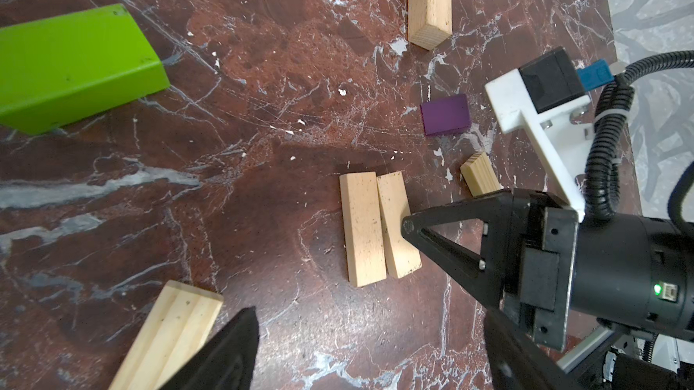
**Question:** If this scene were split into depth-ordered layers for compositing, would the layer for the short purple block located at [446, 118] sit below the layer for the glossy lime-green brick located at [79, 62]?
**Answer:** yes

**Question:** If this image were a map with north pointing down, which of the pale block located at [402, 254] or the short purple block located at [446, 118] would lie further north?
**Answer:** the pale block

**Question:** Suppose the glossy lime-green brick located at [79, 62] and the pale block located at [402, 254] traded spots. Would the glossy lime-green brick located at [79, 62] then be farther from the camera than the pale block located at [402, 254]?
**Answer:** yes

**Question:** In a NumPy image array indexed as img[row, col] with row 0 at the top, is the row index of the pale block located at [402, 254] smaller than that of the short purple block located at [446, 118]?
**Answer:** no

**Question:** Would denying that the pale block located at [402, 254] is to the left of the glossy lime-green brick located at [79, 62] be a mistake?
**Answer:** no

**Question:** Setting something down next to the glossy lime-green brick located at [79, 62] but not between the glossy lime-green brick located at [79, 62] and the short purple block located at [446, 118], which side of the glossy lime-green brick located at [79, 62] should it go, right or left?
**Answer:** left

